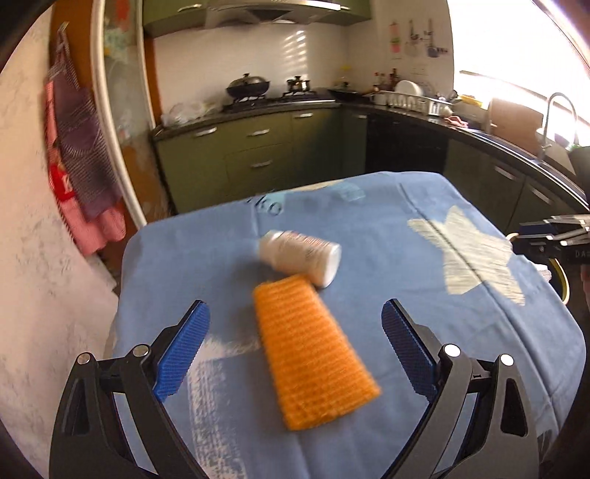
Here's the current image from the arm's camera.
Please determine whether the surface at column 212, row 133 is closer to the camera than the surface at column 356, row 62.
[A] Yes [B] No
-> A
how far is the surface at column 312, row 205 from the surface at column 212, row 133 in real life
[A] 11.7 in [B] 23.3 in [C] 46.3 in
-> C
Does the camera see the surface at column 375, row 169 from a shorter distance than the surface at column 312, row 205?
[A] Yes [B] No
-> B
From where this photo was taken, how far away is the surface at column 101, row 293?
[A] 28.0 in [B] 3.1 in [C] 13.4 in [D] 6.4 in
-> A
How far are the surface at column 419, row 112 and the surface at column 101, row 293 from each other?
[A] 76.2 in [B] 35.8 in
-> A
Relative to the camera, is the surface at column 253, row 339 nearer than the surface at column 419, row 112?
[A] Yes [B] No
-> A
